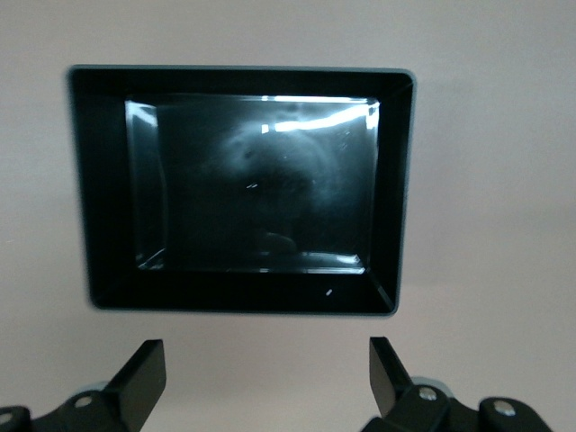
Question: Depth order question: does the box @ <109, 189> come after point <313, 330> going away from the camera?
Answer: no

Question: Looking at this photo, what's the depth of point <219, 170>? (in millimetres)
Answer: about 431 millimetres

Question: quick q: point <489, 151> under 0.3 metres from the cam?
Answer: no

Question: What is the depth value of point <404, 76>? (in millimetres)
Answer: about 320 millimetres

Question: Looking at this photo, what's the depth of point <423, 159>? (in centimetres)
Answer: about 42.1 centimetres

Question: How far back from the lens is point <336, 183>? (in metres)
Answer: about 0.431 metres

